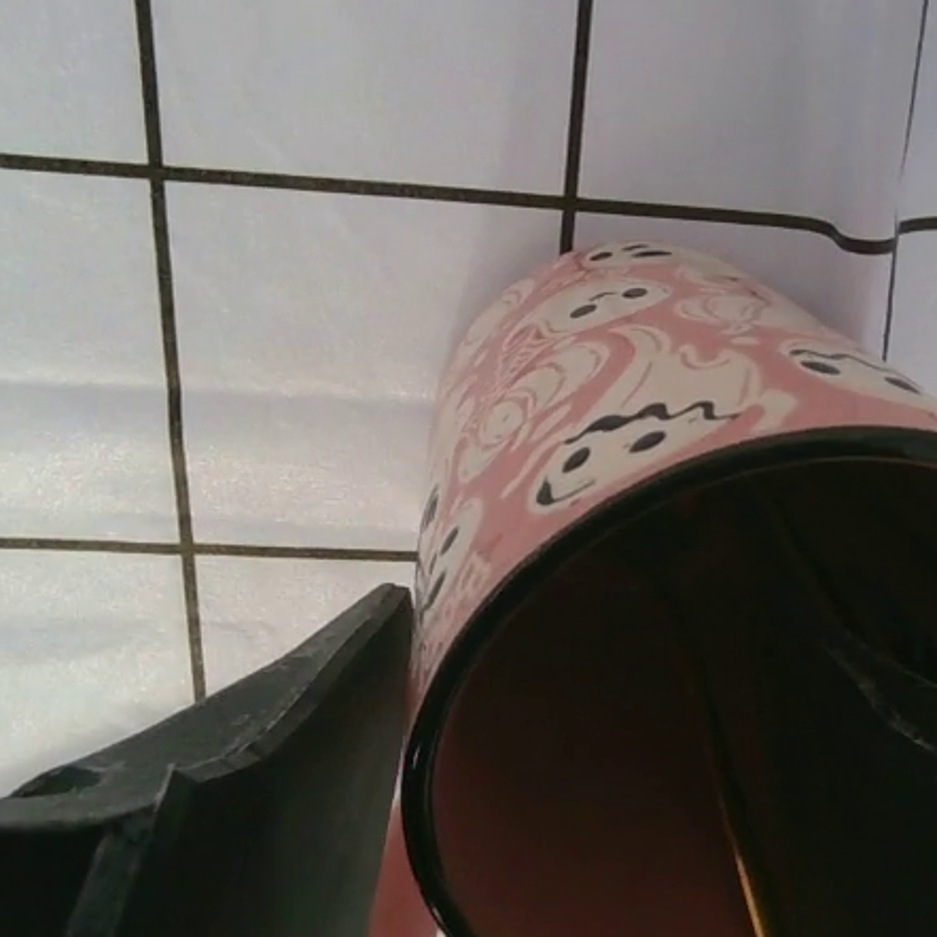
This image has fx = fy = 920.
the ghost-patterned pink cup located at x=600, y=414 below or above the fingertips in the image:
above
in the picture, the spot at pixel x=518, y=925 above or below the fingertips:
below
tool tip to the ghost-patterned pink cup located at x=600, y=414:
4.2 centimetres
